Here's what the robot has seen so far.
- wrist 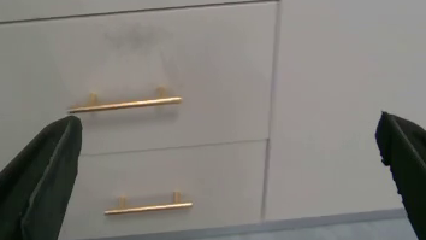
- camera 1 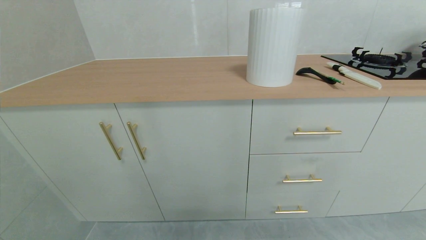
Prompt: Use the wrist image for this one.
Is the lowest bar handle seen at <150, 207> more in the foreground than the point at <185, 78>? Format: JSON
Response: {"estimate": false}

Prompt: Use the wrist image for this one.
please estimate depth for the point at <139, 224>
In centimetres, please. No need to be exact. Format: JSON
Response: {"estimate_cm": 75}

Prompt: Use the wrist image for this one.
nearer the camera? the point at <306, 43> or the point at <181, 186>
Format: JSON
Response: {"estimate": "point at <306, 43>"}

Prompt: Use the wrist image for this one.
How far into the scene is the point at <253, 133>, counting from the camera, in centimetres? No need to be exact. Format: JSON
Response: {"estimate_cm": 63}

